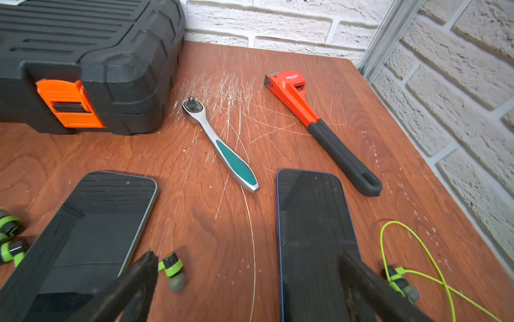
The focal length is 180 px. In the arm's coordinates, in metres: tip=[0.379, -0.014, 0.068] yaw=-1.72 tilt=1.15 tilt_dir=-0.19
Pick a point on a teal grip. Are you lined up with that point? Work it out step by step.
Teal grip: at (222, 145)
Going straight down, the gripper lands at: (242, 278)
Error right in the picture ~ -0.026 m
Error up in the picture ~ 0.119 m
Picture right, in the arm's axes = (cos(yaw), sin(yaw)) = (cos(-1.72), sin(-1.72)) = (-0.149, -0.989)
Picture up, in the arm's axes = (-sin(yaw), cos(yaw)) = (0.989, -0.149)
Move = error right * picture right + error up * picture up = -0.026 * (-0.149, -0.989) + 0.119 * (0.989, -0.149) = (0.122, 0.008) m
New position = tip + move = (0.379, -0.014) + (0.122, 0.008) = (0.501, -0.006) m
Distance to move = sqrt(0.122**2 + 0.008**2) = 0.122 m
Lined up (within 0.02 m)? 0.122 >= 0.02, so no
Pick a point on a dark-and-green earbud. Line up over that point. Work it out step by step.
Dark-and-green earbud: at (173, 267)
Going straight down, the gripper lands at: (242, 278)
Error right in the picture ~ -0.051 m
Error up in the picture ~ 0.004 m
Picture right, in the arm's axes = (cos(yaw), sin(yaw)) = (cos(-1.72), sin(-1.72)) = (-0.149, -0.989)
Picture up, in the arm's axes = (-sin(yaw), cos(yaw)) = (0.989, -0.149)
Move = error right * picture right + error up * picture up = -0.051 * (-0.149, -0.989) + 0.004 * (0.989, -0.149) = (0.012, 0.050) m
New position = tip + move = (0.379, -0.014) + (0.012, 0.050) = (0.391, 0.036) m
Distance to move = sqrt(0.012**2 + 0.050**2) = 0.051 m
Lined up before moving (within 0.02 m)? 0.051 >= 0.02, so no
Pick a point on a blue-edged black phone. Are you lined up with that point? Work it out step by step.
Blue-edged black phone: at (314, 237)
Going straight down, the gripper lands at: (242, 278)
Error right in the picture ~ 0.061 m
Error up in the picture ~ 0.028 m
Picture right, in the arm's axes = (cos(yaw), sin(yaw)) = (cos(-1.72), sin(-1.72)) = (-0.149, -0.989)
Picture up, in the arm's axes = (-sin(yaw), cos(yaw)) = (0.989, -0.149)
Move = error right * picture right + error up * picture up = 0.061 * (-0.149, -0.989) + 0.028 * (0.989, -0.149) = (0.019, -0.065) m
New position = tip + move = (0.379, -0.014) + (0.019, -0.065) = (0.398, -0.079) m
Distance to move = sqrt(0.019**2 + (-0.065)**2) = 0.068 m
Lined up (within 0.02 m)? 0.068 >= 0.02, so no
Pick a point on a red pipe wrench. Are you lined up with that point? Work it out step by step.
Red pipe wrench: at (306, 111)
Going straight down, the gripper lands at: (242, 278)
Error right in the picture ~ 0.085 m
Error up in the picture ~ 0.188 m
Picture right, in the arm's axes = (cos(yaw), sin(yaw)) = (cos(-1.72), sin(-1.72)) = (-0.149, -0.989)
Picture up, in the arm's axes = (-sin(yaw), cos(yaw)) = (0.989, -0.149)
Move = error right * picture right + error up * picture up = 0.085 * (-0.149, -0.989) + 0.188 * (0.989, -0.149) = (0.173, -0.112) m
New position = tip + move = (0.379, -0.014) + (0.173, -0.112) = (0.552, -0.126) m
Distance to move = sqrt(0.173**2 + (-0.112)**2) = 0.206 m
Lined up (within 0.02 m)? 0.206 >= 0.02, so no
